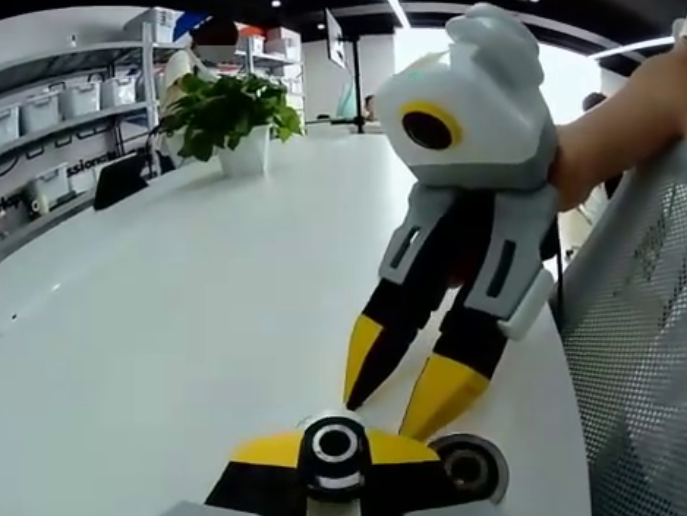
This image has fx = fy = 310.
What distance separates the spot at pixel (160, 326) from the camera (cm)?
Answer:
22.3
I'm trying to tell which is farther from the camera, the spot at pixel (91, 273) or the spot at pixel (437, 383).
Answer:
spot at pixel (91, 273)
Where along the depth axis is the spot at pixel (504, 134), counting from the camera (cm)?
Answer:
10.3
Which lies at the greater depth: the spot at pixel (539, 280) or the spot at pixel (94, 421)?
Answer:
spot at pixel (94, 421)
If I'm looking through this camera, how far away is the spot at pixel (533, 277) (cm)?
Answer:
10.7
